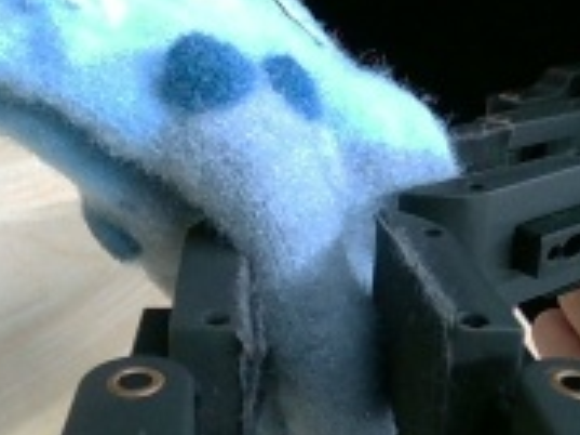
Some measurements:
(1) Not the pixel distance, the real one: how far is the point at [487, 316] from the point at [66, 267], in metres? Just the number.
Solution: 0.206
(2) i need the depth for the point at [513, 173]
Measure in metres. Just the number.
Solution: 0.120
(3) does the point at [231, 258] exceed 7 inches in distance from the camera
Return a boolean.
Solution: False
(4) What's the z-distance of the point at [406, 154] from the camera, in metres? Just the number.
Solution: 0.112
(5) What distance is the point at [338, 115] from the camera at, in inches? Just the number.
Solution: 4.0
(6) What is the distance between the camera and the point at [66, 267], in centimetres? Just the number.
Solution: 24.8
